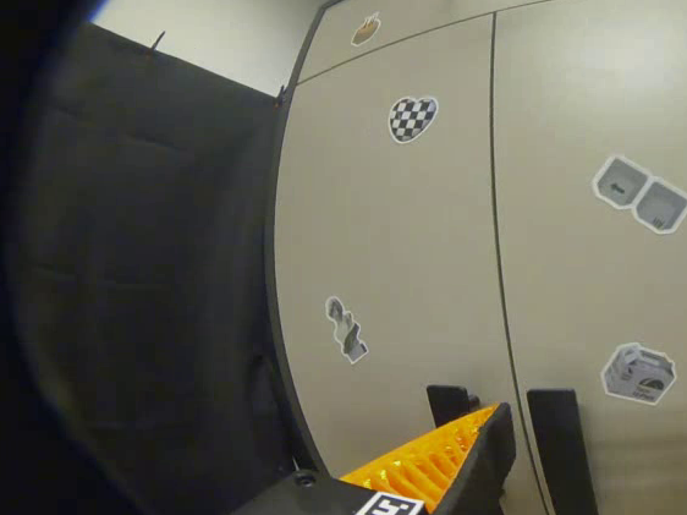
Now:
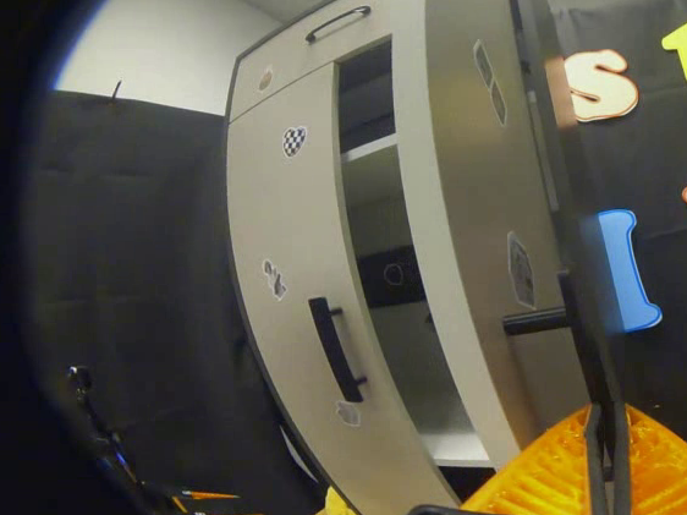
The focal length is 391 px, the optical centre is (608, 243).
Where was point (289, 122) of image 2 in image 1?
[405, 90]
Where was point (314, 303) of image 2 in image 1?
[438, 394]
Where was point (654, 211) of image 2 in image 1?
out of view
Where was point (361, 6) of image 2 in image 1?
out of view
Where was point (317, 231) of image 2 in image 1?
[446, 269]
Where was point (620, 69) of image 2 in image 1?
out of view
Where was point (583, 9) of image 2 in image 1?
out of view
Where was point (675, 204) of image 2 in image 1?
out of view
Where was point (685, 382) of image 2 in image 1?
out of view
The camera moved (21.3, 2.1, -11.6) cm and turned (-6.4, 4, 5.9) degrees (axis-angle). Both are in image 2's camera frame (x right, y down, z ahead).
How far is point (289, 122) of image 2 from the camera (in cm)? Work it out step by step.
In image 1: (405, 90)
Lens distortion: too large to triangulate
Depth ~ 37.0 cm
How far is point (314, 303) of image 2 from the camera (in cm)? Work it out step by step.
In image 1: (438, 394)
Lens distortion: too large to triangulate
Depth ~ 34.3 cm
